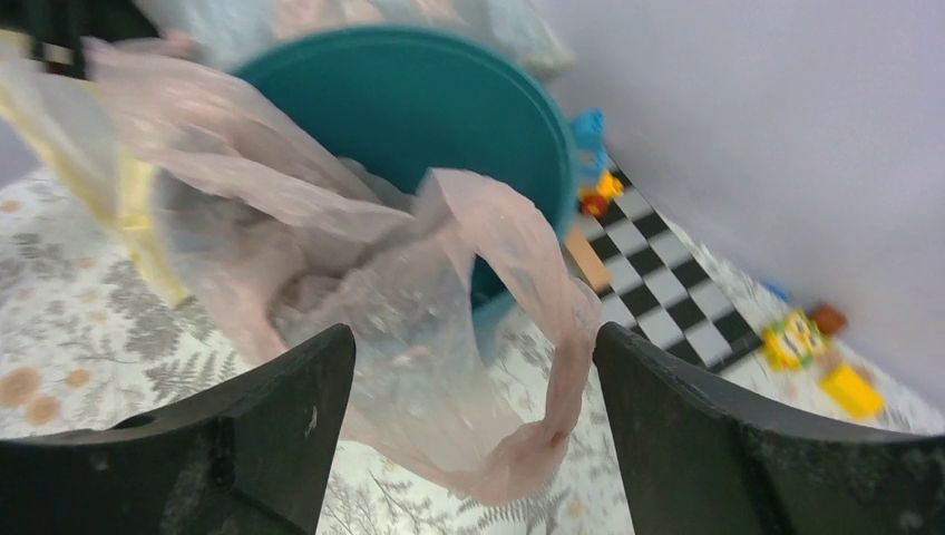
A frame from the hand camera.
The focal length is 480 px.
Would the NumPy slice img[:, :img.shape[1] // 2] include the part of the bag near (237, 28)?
yes
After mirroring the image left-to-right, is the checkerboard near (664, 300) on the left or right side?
left
